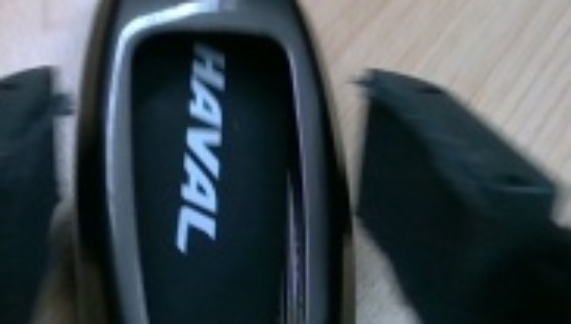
Prompt: Estimate how far from the lens the dark key fob @ [210, 191] is. Roughly is fine. Say it as you would aloud.
Response: nine centimetres

Prompt: Depth to the surface at [432, 232], please. Roughly is fine. Say it as you would aloud.
Response: eight centimetres

Prompt: How far from the surface at [241, 20] is the surface at [435, 23]? Roughly is fine. Say it as you would aloud.
Response: six centimetres

